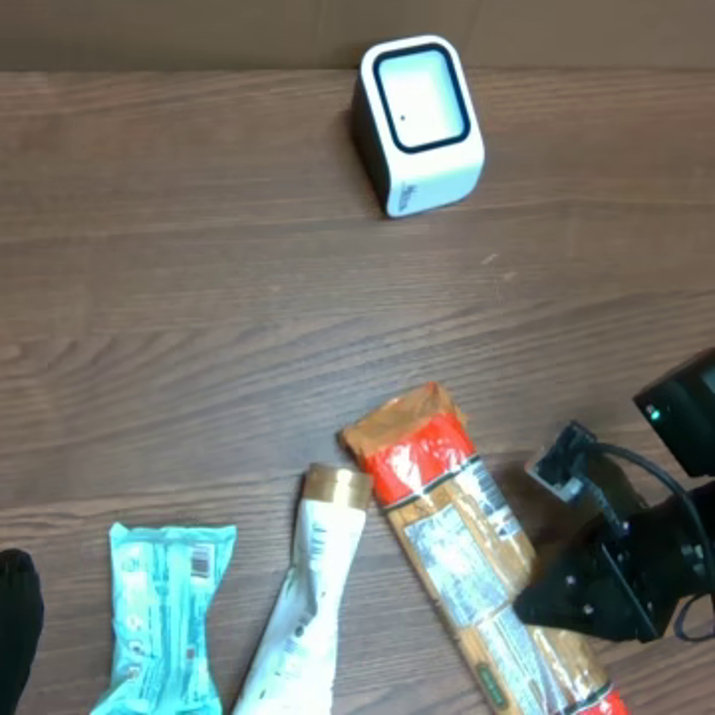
### How much is the width of the scanner?
0.100 m

### Determine the length of the scanner.
0.141 m

### How far does the packet lie from the point of view of this shot?
0.468 m

